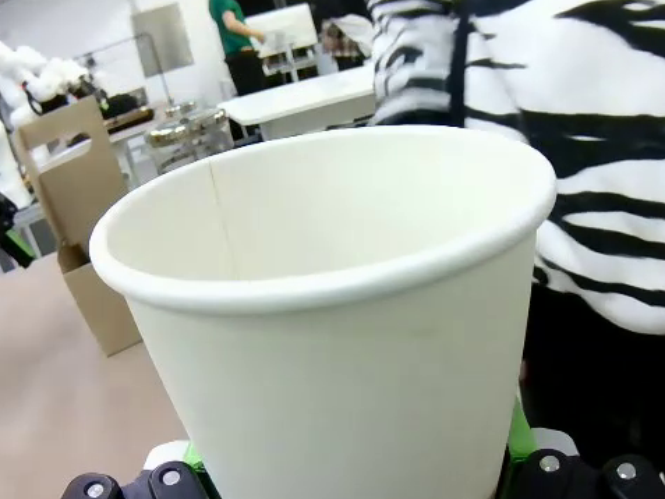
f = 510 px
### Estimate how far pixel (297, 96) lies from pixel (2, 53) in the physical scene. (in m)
About 1.28 m.

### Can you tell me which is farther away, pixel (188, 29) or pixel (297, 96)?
Pixel (188, 29) is the more distant one.

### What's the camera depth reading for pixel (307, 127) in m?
Its depth is about 1.53 m.

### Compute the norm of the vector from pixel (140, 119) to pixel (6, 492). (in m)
Straight line: 1.85 m.

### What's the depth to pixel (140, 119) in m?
Approximately 1.91 m.

